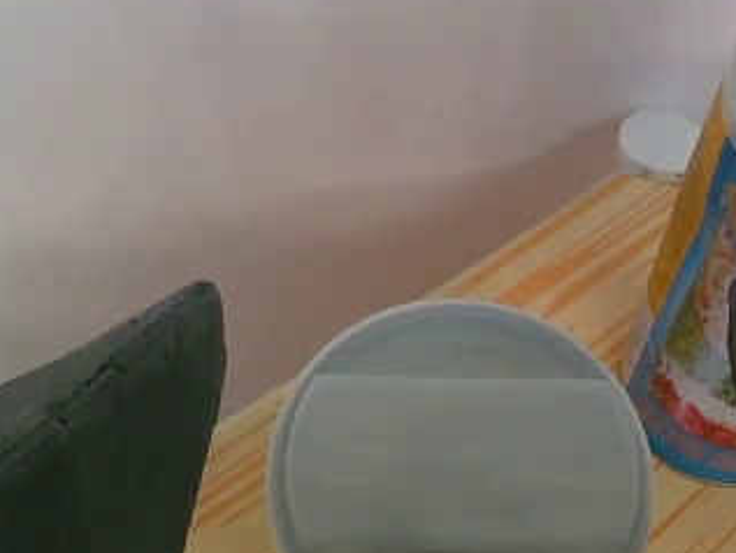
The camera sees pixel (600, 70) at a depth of 0.34 meters.
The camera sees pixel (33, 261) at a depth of 0.46 meters.
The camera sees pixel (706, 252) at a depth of 0.21 meters.
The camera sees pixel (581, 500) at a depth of 0.15 meters.
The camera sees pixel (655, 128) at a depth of 0.35 meters.
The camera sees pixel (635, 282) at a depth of 0.31 meters.
